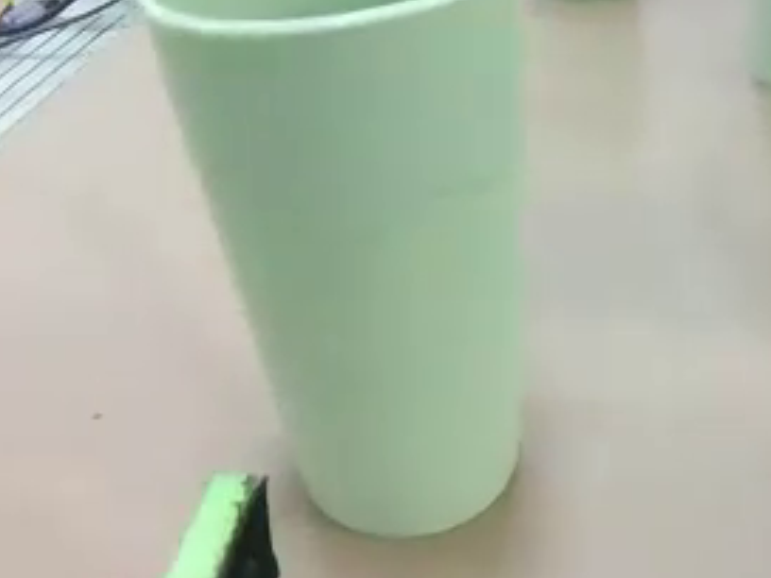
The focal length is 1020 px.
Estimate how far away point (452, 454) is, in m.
0.28
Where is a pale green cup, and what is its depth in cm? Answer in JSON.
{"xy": [338, 49], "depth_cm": 19.6}
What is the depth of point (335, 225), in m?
0.22
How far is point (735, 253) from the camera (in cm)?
39.9
